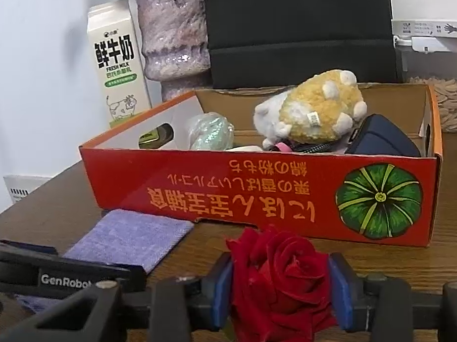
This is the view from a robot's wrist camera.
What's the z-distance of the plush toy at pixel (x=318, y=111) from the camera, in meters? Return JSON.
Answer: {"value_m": 0.291}
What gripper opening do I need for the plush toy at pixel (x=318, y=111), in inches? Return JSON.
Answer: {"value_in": 2.0}
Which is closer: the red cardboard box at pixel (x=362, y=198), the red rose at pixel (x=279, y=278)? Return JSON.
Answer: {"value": "red rose"}
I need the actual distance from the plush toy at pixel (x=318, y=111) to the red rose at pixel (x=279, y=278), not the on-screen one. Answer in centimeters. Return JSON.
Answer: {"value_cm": 19.0}
